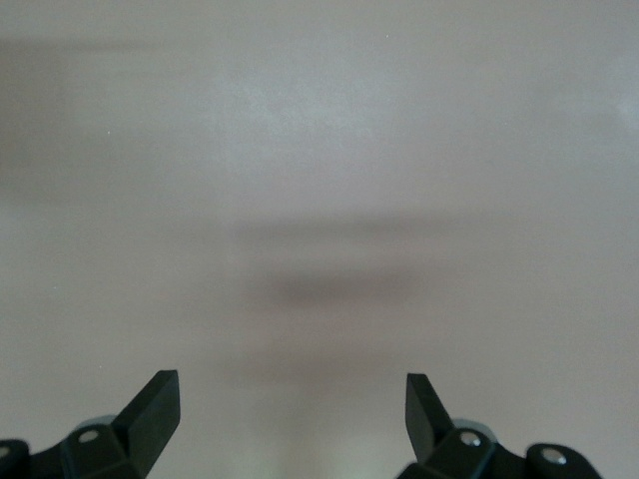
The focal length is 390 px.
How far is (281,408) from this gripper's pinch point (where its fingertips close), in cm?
49.2

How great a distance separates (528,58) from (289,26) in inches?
12.54

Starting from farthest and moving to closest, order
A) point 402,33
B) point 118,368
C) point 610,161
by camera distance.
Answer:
point 118,368
point 610,161
point 402,33

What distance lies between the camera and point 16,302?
0.571 metres

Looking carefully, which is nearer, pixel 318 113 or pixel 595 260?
pixel 318 113

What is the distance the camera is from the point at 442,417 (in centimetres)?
11.5

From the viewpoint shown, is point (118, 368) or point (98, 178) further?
point (118, 368)

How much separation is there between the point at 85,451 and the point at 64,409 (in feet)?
2.126

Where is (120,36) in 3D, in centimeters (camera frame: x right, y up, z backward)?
(-26.3, 26.7, -49.9)

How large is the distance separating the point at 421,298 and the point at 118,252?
0.449m

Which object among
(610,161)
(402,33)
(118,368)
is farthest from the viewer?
(118,368)

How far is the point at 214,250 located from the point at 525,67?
0.494m

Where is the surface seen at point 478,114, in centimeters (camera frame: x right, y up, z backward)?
(21.2, 17.2, -52.1)

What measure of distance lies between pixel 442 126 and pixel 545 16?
187 millimetres

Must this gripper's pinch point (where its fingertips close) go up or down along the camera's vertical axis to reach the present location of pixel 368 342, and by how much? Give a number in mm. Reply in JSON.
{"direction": "down", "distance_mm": 95}

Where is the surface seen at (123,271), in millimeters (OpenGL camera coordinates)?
(-291, -45, -562)

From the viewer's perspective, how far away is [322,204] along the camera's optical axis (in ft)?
1.786

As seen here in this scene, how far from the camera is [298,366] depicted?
0.593m

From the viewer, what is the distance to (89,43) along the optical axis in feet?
1.641

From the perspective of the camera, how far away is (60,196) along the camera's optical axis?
540mm

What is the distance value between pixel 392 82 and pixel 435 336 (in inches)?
14.65

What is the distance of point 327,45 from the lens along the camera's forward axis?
19.79 inches

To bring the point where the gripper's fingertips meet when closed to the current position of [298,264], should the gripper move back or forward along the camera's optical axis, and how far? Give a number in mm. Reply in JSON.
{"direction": "forward", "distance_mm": 397}

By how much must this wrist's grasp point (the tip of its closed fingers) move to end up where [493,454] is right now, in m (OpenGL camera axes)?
(0.056, 0.004, 0.064)

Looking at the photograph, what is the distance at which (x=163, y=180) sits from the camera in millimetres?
537

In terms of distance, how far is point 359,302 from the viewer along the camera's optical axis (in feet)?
1.881

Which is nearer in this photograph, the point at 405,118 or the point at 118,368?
the point at 405,118
